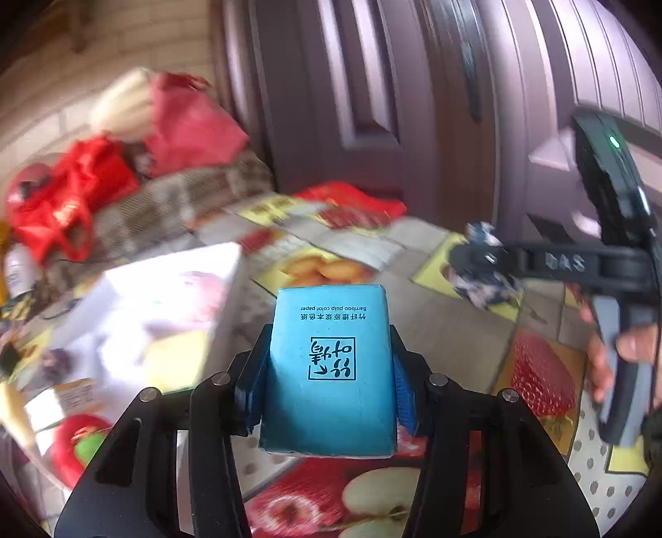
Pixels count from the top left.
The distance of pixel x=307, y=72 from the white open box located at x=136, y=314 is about 84.4 cm.
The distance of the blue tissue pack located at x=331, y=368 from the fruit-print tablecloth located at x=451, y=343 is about 13.5 cm.
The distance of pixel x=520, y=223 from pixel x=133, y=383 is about 68.9 cm.
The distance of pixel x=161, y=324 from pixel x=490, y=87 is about 57.6 cm.
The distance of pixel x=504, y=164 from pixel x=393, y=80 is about 34.4 cm.
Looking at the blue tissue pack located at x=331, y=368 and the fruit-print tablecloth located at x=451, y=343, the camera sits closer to the blue tissue pack.
